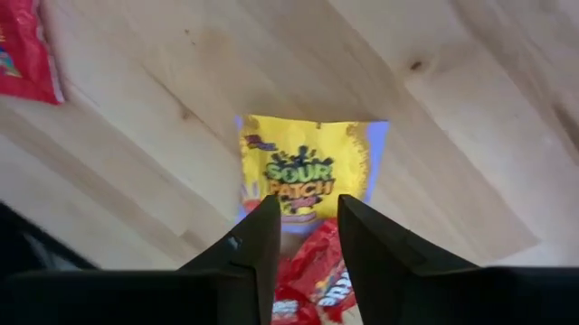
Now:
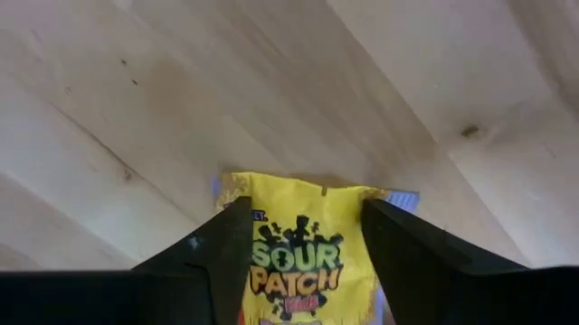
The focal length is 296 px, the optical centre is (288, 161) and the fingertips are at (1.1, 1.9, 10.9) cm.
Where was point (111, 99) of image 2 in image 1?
[178, 58]
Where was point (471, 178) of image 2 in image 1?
[424, 103]
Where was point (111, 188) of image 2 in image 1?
[174, 125]
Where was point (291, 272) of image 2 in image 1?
[296, 183]
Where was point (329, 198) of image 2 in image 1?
[323, 130]
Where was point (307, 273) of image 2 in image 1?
[307, 183]
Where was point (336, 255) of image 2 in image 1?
[329, 172]
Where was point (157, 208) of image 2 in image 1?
[204, 139]
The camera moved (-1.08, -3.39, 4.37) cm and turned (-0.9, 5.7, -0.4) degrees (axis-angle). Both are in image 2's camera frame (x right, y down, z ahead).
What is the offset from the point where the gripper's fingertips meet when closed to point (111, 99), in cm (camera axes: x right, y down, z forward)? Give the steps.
Same point in image 1: (178, 58)
Lens distortion: small
Without the rotation = (178, 58) rotated by (0.9, -5.7, 0.4) degrees = (143, 47)
Parallax in y = 47 - 99 = -52 px
Pixels from centre = 47 - 161 = -114 px
Depth = (focal length * move down - pixels from centre * move ahead) / parallax = (296 * (-3.39) - (-114) * 4.37) / (-52) = (-1003.44 - (-498.18)) / (-52) = -505.26 / (-52) = 9.7 cm
Right of the camera = (x - centre x) * depth / focal length = (111 - 288) * 9.7 / 296 = -5.8 cm
Down from the camera = (y - centre y) * depth / focal length = (99 - 161) * 9.7 / 296 = -2.0 cm
Offset = (right, down, depth) - fingertips = (-5.8, -2.0, 9.7) - (1.1, 1.9, 10.9) = (-6.9, -3.9, -1.2) cm
If I closed now, would that point be between the fingertips? no
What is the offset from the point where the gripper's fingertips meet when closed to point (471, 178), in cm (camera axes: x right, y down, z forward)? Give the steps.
Same point in image 1: (424, 103)
Lens distortion: small
Without the rotation = (424, 103) rotated by (0.9, -5.7, 0.4) degrees = (391, 101)
Parallax in x = 391 - 471 = -80 px
Pixels from centre = 391 - 288 = 103 px
Depth = (focal length * move right - pixels from centre * move ahead) / parallax = (296 * (-1.08) - 103 * 4.37) / (-80) = (-319.68 - 450.11) / (-80) = -769.79 / (-80) = 9.6 cm
Right of the camera = (x - centre x) * depth / focal length = (471 - 288) * 9.6 / 296 = 5.9 cm
Down from the camera = (y - centre y) * depth / focal length = (178 - 161) * 9.6 / 296 = 0.6 cm
Offset = (right, down, depth) - fingertips = (5.9, 0.6, 9.6) - (1.1, 1.9, 10.9) = (4.8, -1.3, -1.3) cm
If I closed now, would that point be between the fingertips? maybe
